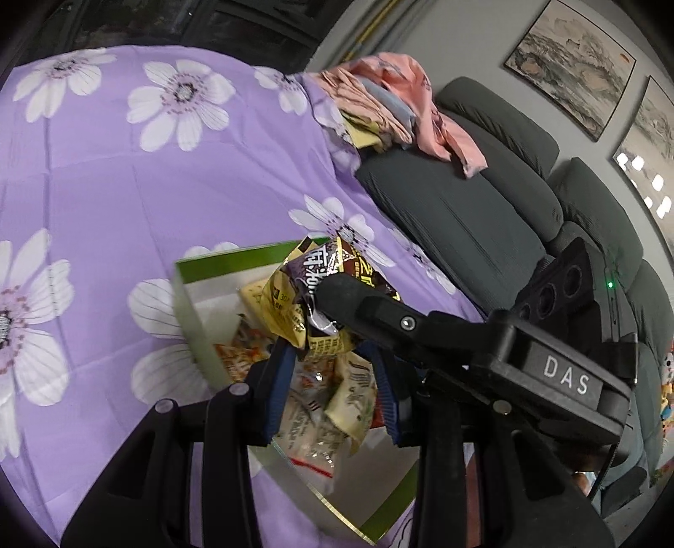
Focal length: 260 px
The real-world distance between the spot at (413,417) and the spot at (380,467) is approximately 21.9 centimeters.
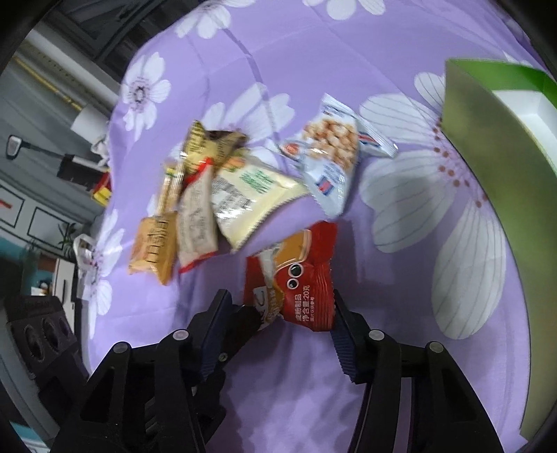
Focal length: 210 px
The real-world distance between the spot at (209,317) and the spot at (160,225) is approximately 15.3 centimeters.
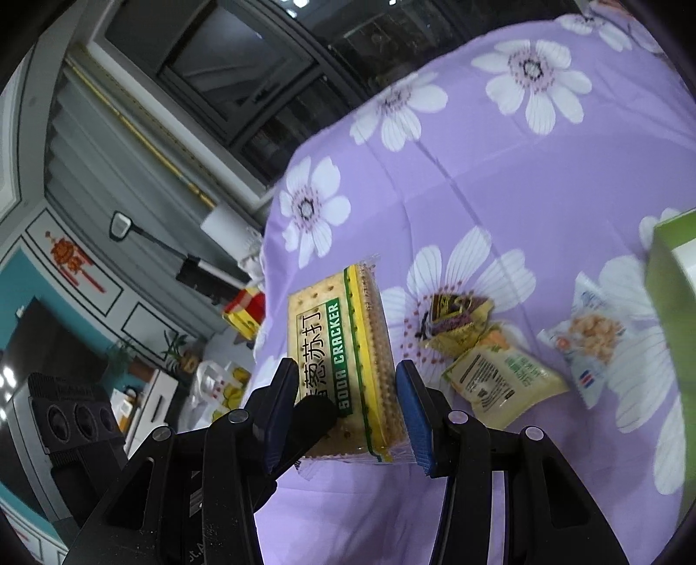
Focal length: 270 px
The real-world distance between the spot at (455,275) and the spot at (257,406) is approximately 28.1 centimeters.
